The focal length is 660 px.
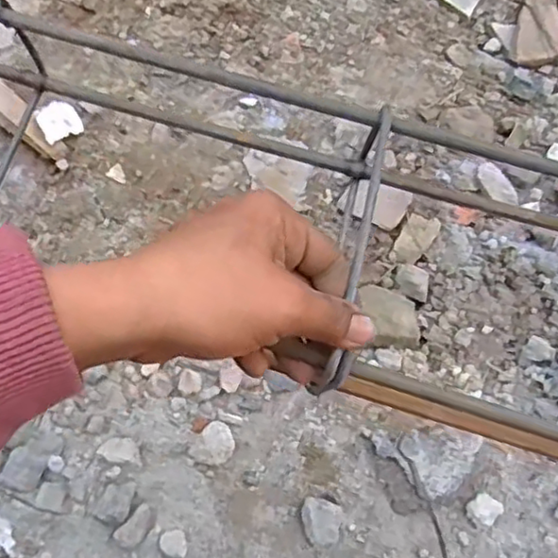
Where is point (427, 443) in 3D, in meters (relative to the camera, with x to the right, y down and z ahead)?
(0.118, 0.131, 0.522)

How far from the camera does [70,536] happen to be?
0.508 metres

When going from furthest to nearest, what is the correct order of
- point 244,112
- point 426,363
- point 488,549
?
point 244,112
point 426,363
point 488,549

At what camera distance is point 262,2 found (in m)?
0.673

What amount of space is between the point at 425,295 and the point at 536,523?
0.203m

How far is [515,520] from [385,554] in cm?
10.7

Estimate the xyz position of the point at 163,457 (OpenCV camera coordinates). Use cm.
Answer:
(-9.6, 15.0, 54.1)

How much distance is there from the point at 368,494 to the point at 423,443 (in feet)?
0.196

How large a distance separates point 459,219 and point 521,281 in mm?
78

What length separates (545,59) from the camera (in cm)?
66.3

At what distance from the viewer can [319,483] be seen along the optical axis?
0.526 metres

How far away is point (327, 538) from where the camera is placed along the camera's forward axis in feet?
1.651

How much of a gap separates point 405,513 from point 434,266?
0.214m

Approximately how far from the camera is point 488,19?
68.8cm

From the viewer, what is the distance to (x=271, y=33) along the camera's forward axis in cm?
66.3

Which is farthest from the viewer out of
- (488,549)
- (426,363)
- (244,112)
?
(244,112)

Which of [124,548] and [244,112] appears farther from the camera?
[244,112]

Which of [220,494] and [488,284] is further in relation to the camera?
[488,284]

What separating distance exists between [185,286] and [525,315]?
423 mm

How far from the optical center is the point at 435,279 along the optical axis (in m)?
0.589

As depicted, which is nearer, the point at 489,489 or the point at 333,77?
the point at 489,489

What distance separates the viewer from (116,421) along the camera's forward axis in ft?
1.802

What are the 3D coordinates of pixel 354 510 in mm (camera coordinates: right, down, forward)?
(60, 184, 518)
